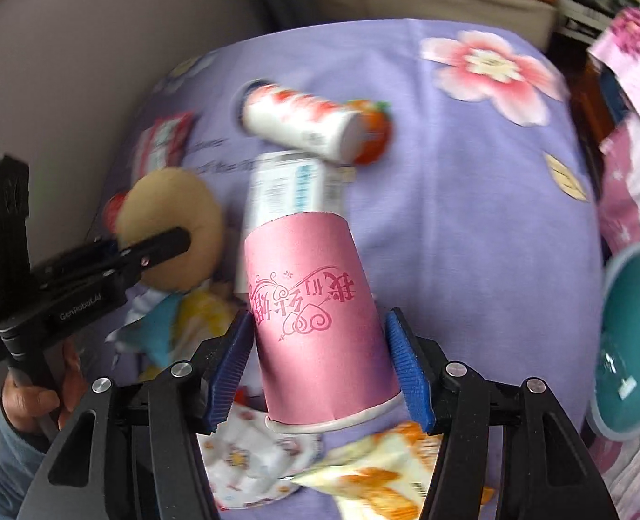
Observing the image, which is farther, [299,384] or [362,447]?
[362,447]

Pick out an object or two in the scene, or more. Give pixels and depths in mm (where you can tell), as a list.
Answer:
- upside-down pink paper cup (320, 324): 100 mm
- teal bin (637, 339)
- floral paper plate (250, 460): 167 mm

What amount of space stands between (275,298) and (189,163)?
252mm

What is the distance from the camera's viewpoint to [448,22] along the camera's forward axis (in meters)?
0.244

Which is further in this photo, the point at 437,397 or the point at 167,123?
the point at 167,123

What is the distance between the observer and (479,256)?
184mm

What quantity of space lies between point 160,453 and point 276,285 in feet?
0.244

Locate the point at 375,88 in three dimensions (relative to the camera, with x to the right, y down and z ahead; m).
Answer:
(0.055, -0.168, 0.243)

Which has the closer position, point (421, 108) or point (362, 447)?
point (362, 447)

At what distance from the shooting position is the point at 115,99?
35.2 centimetres

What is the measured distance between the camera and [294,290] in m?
0.105

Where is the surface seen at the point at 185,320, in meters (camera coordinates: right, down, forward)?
(-0.107, 0.050, 0.209)

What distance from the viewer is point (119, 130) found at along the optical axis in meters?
0.378

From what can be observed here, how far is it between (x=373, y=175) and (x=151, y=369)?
251 mm

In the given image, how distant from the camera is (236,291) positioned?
0.232 metres

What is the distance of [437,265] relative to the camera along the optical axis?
0.192 m

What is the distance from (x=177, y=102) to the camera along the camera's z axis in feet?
1.097

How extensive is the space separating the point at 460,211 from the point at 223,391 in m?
0.193
